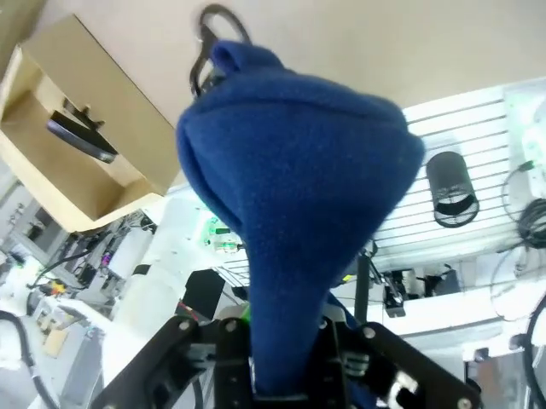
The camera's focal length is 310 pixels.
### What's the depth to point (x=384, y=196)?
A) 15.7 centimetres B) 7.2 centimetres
B

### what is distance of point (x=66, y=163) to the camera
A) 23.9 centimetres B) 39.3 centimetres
B

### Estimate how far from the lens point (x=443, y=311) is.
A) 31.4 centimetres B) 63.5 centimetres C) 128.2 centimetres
B

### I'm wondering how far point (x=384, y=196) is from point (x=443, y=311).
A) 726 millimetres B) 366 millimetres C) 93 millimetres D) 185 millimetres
A

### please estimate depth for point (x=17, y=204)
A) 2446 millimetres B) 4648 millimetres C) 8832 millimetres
A

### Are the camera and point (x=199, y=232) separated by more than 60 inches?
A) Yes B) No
B

